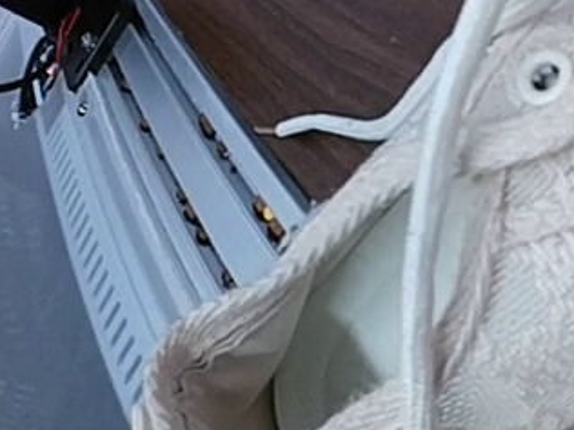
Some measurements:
Prompt: Is the point at 347,305 more than 0.05 m from where the picture was taken?
A. Yes
B. No
Response: A. Yes

Prompt: Distance from the point at 173,238 to the point at 467,111?
A. 0.20 m
B. 0.46 m
C. 0.13 m
D. 0.30 m
Response: A. 0.20 m

Prompt: Based on this photo, what's the distance between the point at 31,332 and the point at 347,305?
A. 0.29 m
B. 0.53 m
C. 0.08 m
D. 0.16 m
Response: A. 0.29 m

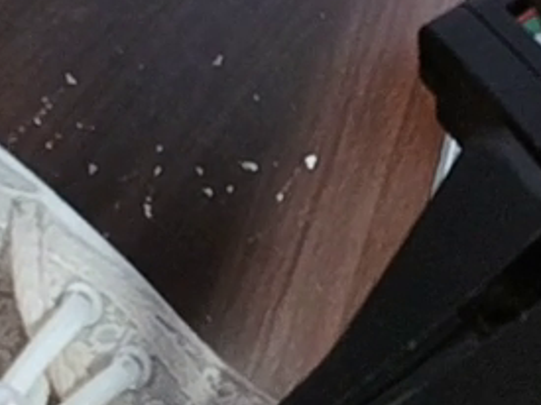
Prompt: Is the point at 264,91 more than 0.18 m from where the picture was taken?
A. Yes
B. No
Response: A. Yes

Prompt: Distance from the point at 264,91 to the point at 420,335?
A. 0.26 m
B. 0.17 m
Response: B. 0.17 m

Prompt: Based on this photo, what's the distance between the point at 540,158 and the point at 101,63?
A. 0.15 m
B. 0.23 m
Response: A. 0.15 m

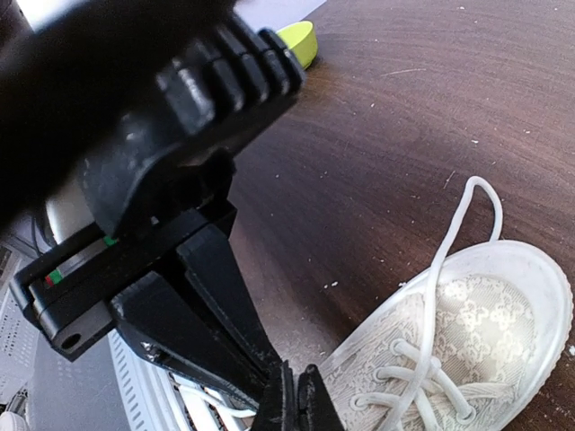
Prompt: Is the point at 377,29 more than 0.6 m from where the picture was taken?
A. No
B. Yes
Response: A. No

Prompt: Distance from the point at 65,272 to the point at 527,147?
A. 0.41 m
B. 0.28 m
Response: B. 0.28 m

Prompt: Based on this photo, what's the distance between the point at 529,65 and the point at 115,418?
A. 0.57 m
B. 0.36 m
C. 1.50 m
D. 0.93 m
Response: A. 0.57 m

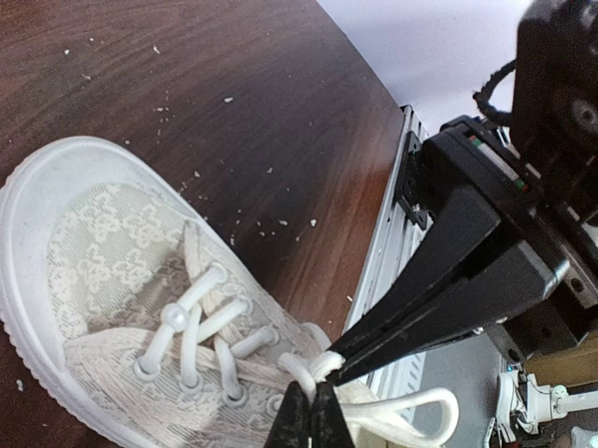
Prompt: Is the point at 571,198 more than 0.2 m from where the picture was taken?
A. Yes
B. No
Response: B. No

Prompt: Distance from the point at 449,144 to the point at 384,174?
A. 0.28 m
B. 0.16 m
C. 0.48 m
D. 0.09 m
Response: A. 0.28 m

Prompt: Based on this photo, what's the distance between the point at 478,133 and the point at 547,289?
A. 0.07 m
B. 0.14 m
Response: A. 0.07 m

